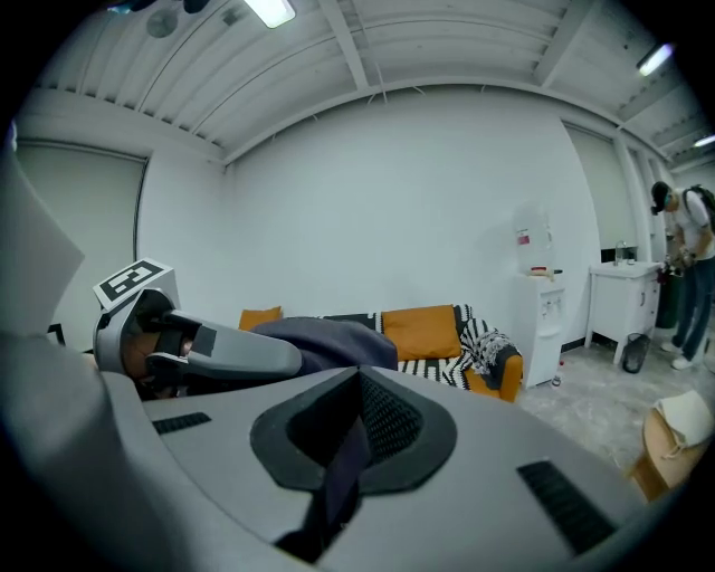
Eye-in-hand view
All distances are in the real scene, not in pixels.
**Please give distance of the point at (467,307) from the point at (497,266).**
approximately 0.42 m

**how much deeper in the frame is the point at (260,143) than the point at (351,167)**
approximately 0.24 m

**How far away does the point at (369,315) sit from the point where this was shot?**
approximately 1.41 m

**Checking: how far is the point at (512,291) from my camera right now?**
approximately 1.11 m

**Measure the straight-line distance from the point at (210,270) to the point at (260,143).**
approximately 1.72 m

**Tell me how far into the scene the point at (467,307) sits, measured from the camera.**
approximately 1.18 m

